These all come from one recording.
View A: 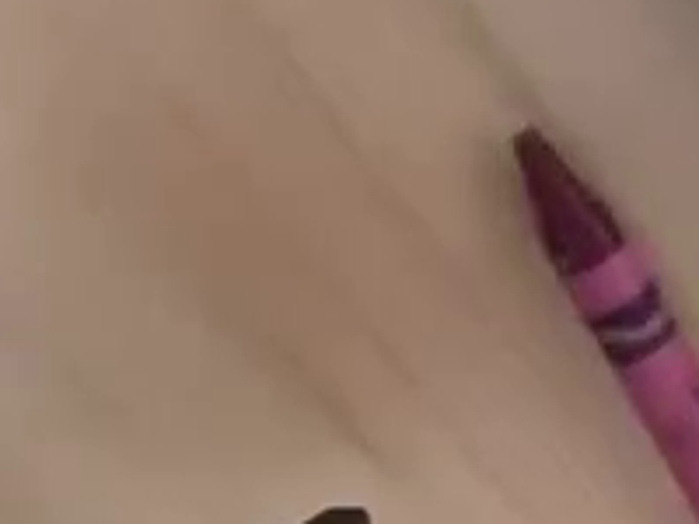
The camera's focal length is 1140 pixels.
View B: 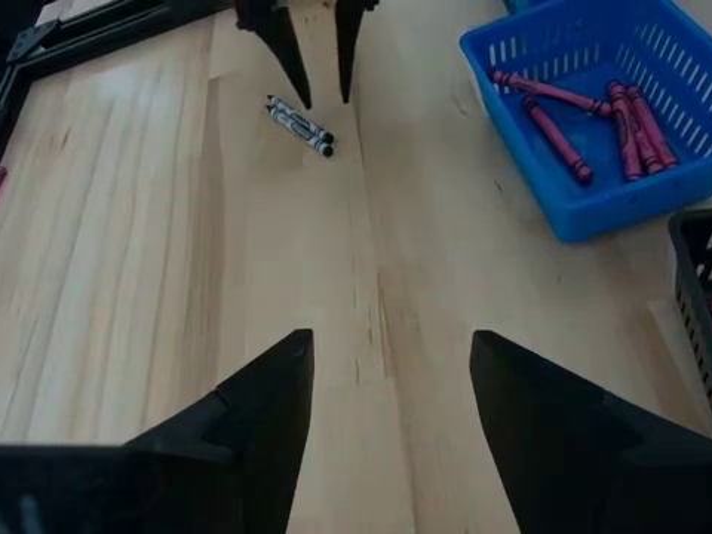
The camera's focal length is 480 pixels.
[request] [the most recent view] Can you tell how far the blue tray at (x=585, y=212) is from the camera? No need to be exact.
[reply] Looking through the camera, the blue tray at (x=585, y=212) is about 0.24 m away.
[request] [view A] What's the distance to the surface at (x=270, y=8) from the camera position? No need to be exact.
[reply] From the lens, the surface at (x=270, y=8) is about 0.12 m away.
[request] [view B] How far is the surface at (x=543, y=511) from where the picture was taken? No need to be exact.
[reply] The surface at (x=543, y=511) sits 0.08 m from the camera.
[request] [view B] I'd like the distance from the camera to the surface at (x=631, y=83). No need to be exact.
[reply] From where the picture was taken, the surface at (x=631, y=83) is about 0.32 m away.
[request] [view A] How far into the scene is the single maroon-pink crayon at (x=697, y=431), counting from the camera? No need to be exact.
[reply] The camera depth at the single maroon-pink crayon at (x=697, y=431) is 0.11 m.
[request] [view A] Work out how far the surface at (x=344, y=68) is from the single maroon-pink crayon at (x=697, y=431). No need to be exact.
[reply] A string stretched from the surface at (x=344, y=68) to the single maroon-pink crayon at (x=697, y=431) would measure 0.05 m.
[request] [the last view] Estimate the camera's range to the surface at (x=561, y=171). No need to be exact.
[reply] Seen from the camera, the surface at (x=561, y=171) lies at a depth of 0.30 m.
